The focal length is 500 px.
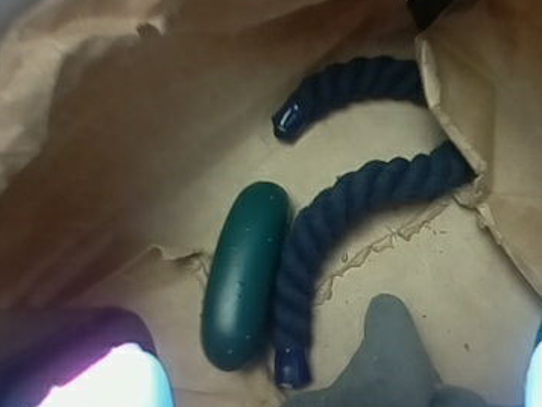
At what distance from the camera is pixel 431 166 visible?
18.8 centimetres

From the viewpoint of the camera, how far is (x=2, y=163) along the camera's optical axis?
0.126 m

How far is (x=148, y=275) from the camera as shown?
0.210m

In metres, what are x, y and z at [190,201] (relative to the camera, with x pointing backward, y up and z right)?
(-0.218, 0.001, -0.034)

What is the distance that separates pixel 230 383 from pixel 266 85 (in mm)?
121

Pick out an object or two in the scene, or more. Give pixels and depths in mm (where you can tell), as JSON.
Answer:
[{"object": "plastic pickle", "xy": [245, 275], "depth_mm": 186}, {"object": "elephant", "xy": [393, 401], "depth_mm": 157}, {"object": "rope", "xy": [339, 220]}]

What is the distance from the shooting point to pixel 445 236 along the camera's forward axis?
0.202 m

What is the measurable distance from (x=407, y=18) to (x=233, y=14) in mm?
89

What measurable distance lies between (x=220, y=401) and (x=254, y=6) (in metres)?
0.144

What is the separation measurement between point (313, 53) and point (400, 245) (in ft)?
0.299

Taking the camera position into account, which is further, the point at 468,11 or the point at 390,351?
the point at 468,11

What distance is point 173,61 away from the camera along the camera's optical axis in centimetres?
18.7

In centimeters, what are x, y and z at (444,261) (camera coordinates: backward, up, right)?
(-20.0, -2.4, 7.0)

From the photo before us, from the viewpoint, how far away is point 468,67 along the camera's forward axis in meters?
0.206

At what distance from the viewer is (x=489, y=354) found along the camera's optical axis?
18.7cm

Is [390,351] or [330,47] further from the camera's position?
[330,47]

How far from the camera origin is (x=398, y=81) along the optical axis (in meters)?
0.208
